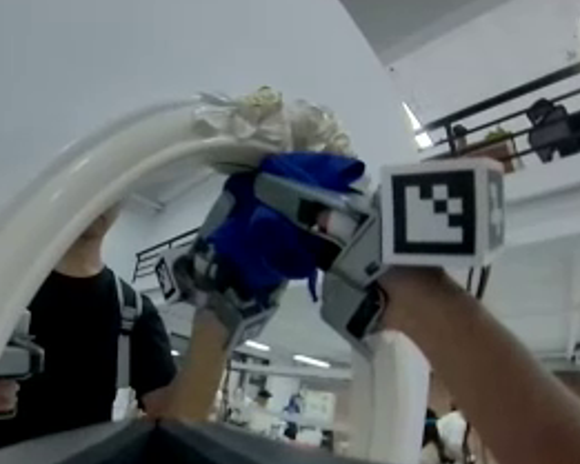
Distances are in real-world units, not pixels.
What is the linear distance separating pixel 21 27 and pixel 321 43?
0.53 m

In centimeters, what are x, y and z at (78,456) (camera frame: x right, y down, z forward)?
(-4.8, 5.7, 6.1)

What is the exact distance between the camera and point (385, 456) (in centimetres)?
41.3

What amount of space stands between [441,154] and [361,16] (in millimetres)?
1964

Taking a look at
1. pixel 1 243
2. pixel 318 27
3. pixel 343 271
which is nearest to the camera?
pixel 1 243

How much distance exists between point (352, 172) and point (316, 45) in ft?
1.23

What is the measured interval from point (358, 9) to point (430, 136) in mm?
1801

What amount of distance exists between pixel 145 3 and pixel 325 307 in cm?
32.9

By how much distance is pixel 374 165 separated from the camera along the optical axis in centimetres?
61.8

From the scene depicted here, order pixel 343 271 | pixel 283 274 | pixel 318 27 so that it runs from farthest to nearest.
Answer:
1. pixel 318 27
2. pixel 283 274
3. pixel 343 271

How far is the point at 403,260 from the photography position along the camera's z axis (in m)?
0.23

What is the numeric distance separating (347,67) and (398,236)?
55.4cm

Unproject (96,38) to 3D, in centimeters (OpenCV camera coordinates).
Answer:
(-13.9, -16.1, 21.7)

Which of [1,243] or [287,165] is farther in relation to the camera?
[287,165]

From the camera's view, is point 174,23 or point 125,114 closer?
point 125,114

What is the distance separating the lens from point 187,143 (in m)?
0.24

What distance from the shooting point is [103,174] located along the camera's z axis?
180 millimetres

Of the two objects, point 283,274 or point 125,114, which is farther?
point 283,274

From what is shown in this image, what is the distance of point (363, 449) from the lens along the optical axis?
421 mm

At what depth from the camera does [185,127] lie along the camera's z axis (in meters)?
0.24

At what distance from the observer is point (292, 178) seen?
0.994 ft

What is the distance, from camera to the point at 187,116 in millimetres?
243

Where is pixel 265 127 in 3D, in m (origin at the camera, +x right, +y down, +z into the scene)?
(-0.019, -0.095, 0.307)
